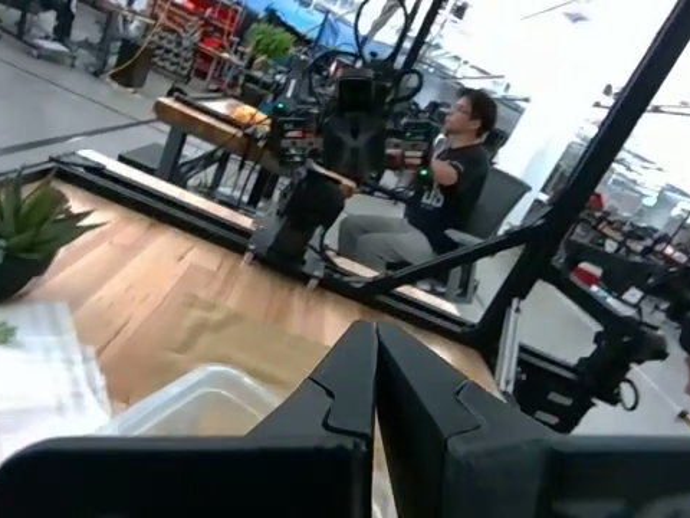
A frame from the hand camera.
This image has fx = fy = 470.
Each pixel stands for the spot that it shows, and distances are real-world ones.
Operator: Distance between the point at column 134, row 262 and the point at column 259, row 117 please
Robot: I get 63.0 inches.
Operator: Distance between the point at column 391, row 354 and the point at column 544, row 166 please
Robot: That's roughly 189.1 inches.
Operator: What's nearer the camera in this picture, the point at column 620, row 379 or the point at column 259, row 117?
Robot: The point at column 620, row 379 is the nearer one.
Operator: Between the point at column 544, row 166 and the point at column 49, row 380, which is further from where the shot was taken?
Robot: The point at column 544, row 166 is farther.
